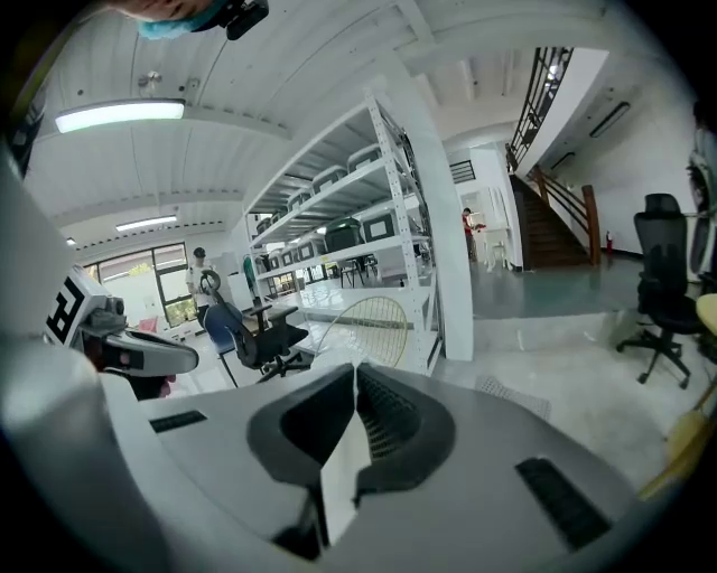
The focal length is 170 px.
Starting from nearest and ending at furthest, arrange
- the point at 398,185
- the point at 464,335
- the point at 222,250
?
the point at 398,185
the point at 464,335
the point at 222,250

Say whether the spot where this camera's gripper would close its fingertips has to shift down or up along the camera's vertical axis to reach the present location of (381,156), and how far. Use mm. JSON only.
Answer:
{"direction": "up", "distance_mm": 824}

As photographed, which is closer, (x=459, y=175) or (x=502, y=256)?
(x=502, y=256)

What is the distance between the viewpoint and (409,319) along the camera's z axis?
899mm

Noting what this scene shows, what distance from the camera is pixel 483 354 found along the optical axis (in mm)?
1143

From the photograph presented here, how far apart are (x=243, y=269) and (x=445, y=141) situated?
8.37 meters

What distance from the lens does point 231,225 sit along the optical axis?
3.90 metres

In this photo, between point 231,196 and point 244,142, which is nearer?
point 244,142

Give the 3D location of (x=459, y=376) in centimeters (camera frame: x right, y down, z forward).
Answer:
(71.6, 67.2, 101.3)

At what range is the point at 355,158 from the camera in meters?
0.96

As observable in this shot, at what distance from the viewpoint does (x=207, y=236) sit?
11.775ft

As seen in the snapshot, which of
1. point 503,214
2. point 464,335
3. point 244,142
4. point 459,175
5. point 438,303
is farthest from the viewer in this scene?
point 459,175

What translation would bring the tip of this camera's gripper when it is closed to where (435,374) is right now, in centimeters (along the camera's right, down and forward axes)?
(57.0, 63.2, 100.3)

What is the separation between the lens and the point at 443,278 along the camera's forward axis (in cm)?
113.7

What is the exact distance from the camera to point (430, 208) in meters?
1.07

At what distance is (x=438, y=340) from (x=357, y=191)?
1.36 m

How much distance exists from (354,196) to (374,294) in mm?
827

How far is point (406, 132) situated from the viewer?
3.313ft

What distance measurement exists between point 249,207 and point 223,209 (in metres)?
2.70

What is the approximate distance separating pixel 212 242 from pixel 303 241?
4255 millimetres

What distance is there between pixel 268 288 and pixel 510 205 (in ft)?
18.98

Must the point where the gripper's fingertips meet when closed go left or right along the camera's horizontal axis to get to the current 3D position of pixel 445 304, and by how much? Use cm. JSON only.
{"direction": "right", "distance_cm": 64.1}

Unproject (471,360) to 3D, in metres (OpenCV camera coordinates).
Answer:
(0.879, 0.618, 1.123)

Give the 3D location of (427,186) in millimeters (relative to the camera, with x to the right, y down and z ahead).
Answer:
(475, -679, 1045)

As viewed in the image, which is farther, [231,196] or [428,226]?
[231,196]

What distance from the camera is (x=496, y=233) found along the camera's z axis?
7.947 feet

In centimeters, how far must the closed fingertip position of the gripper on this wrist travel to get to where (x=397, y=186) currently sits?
84.5
